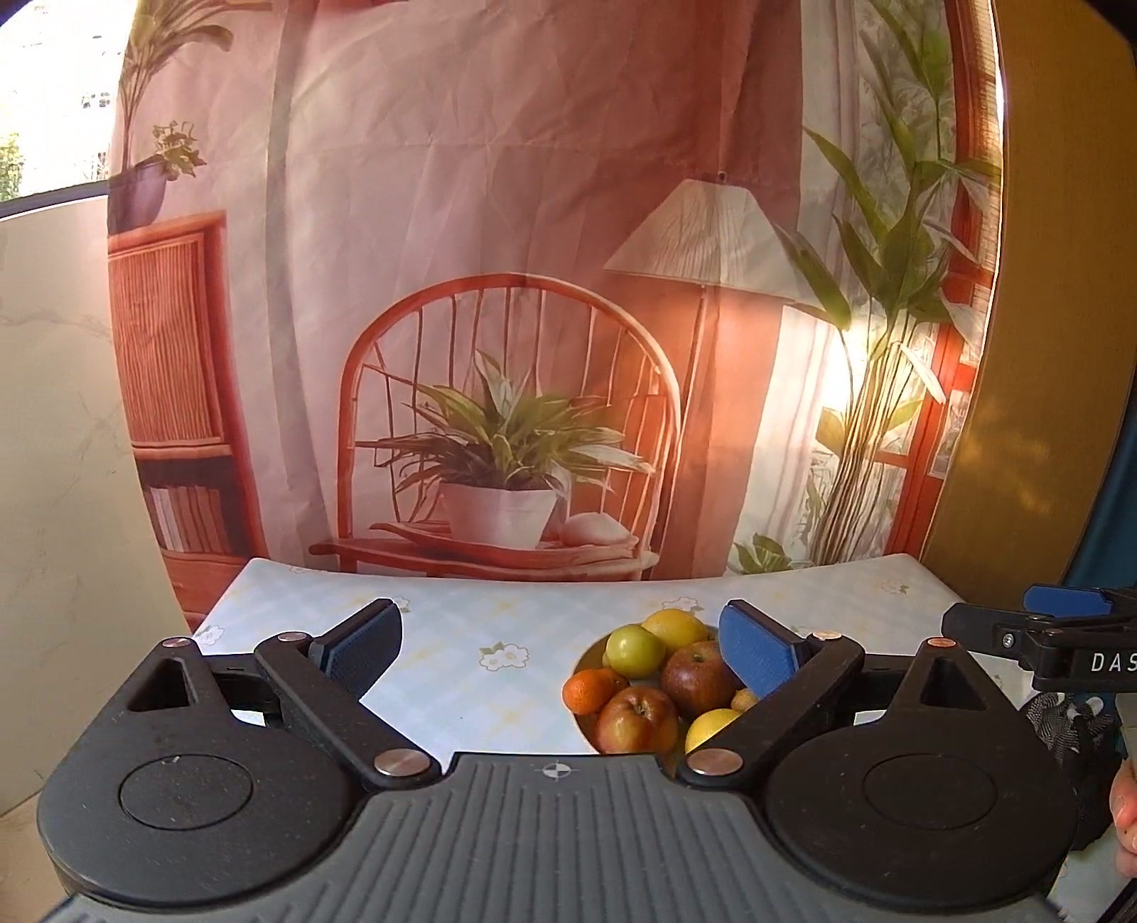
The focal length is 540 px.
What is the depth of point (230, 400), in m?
0.547
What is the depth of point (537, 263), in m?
0.525
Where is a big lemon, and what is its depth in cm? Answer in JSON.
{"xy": [673, 626], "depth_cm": 43.1}
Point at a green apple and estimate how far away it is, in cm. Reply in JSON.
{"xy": [633, 652], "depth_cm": 39.6}
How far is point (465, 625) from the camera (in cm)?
49.8
